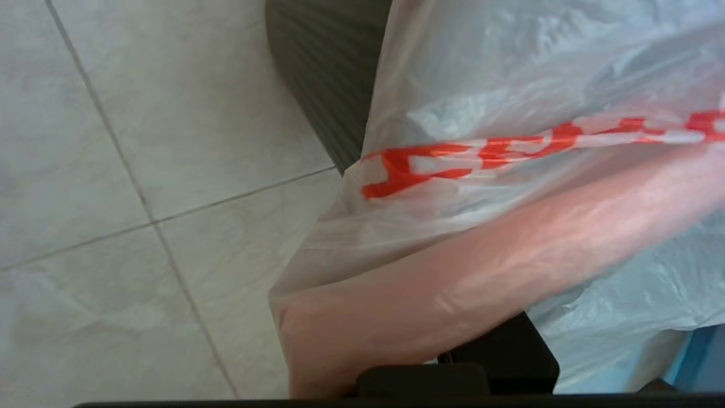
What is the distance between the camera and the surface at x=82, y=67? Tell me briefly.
From where the picture was taken, the surface at x=82, y=67 is about 26.7 cm away.
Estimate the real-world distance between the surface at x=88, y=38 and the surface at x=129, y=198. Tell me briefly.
The distance of the surface at x=88, y=38 from the surface at x=129, y=198 is about 12.2 cm.
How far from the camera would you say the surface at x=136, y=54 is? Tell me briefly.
The z-distance from the camera to the surface at x=136, y=54 is 27.7 cm.
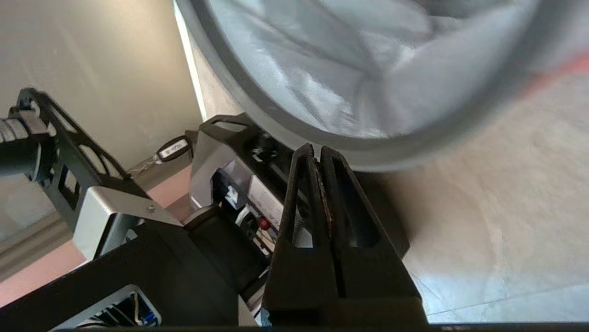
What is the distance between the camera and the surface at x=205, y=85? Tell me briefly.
From where the picture was taken, the surface at x=205, y=85 is about 97.0 cm away.
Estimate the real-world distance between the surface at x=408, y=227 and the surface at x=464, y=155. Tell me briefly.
The distance of the surface at x=408, y=227 from the surface at x=464, y=155 is about 23.5 cm.
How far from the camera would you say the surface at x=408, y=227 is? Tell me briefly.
The z-distance from the camera to the surface at x=408, y=227 is 63.2 cm.
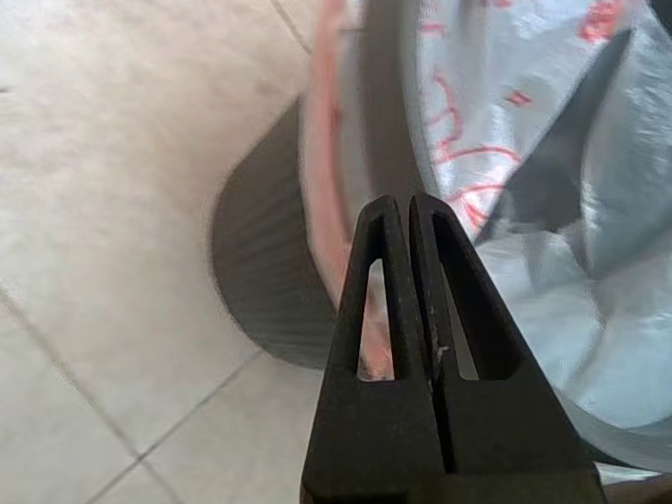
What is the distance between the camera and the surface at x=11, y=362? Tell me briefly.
From where the picture was taken, the surface at x=11, y=362 is about 36.0 cm away.
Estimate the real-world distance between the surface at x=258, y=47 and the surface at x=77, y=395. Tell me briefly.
The distance of the surface at x=258, y=47 from the surface at x=77, y=395 is about 30.5 cm.
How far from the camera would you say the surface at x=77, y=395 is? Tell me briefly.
The z-distance from the camera to the surface at x=77, y=395 is 37.5 cm.
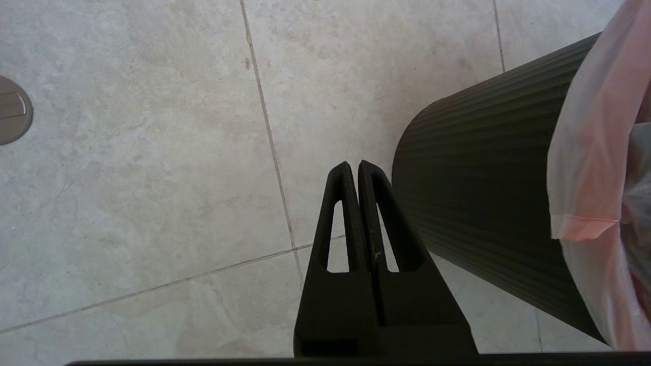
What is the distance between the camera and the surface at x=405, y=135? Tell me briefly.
From where the picture was taken, the surface at x=405, y=135 is about 37.3 cm away.
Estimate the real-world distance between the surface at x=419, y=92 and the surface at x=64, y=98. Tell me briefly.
The distance of the surface at x=419, y=92 from the surface at x=64, y=98 is about 35.1 cm.
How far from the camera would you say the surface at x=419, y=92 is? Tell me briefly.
The z-distance from the camera to the surface at x=419, y=92 is 38.7 cm.
